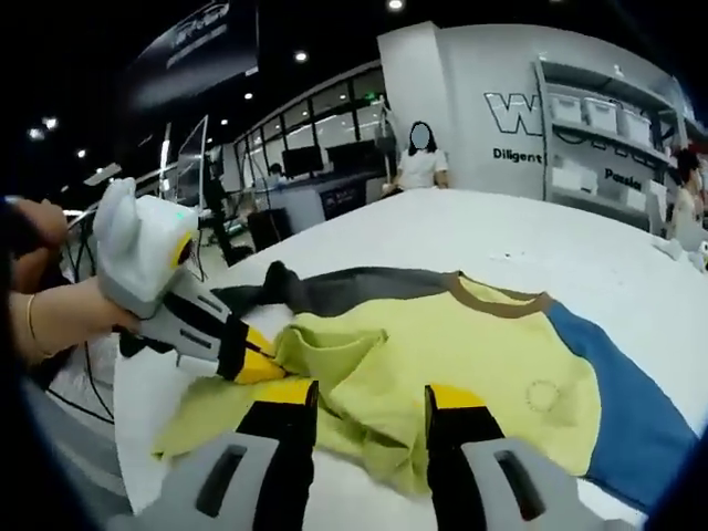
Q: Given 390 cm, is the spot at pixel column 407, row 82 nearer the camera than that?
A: Yes
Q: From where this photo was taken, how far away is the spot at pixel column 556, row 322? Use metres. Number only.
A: 0.188
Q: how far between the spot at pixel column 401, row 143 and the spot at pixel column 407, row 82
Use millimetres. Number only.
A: 728
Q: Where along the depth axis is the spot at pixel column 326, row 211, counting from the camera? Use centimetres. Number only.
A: 204.3
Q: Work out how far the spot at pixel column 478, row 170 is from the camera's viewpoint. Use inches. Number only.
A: 83.0
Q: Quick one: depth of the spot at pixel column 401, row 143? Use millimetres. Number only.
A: 2175
